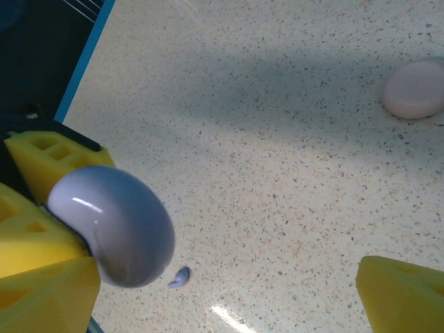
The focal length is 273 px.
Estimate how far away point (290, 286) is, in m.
0.248
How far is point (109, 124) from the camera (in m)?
0.483
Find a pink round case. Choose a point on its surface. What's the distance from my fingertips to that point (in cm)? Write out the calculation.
Where the fingertips would meet: pixel (227, 270), depth ~ 9.3 cm
Pink round case: pixel (415, 88), depth ~ 21.6 cm
Forward = object depth - fingertip depth = 21.6 - 9.3 = 12.3 cm
Right of the fingertips ~ 15.3 cm
Down from the fingertips ~ -10.0 cm
Distance = sqrt(forward**2 + right**2 + down**2) = sqrt(12.3**2 + 15.3**2 + (-10.0)**2) = 22.0 cm
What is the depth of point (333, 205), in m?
0.246
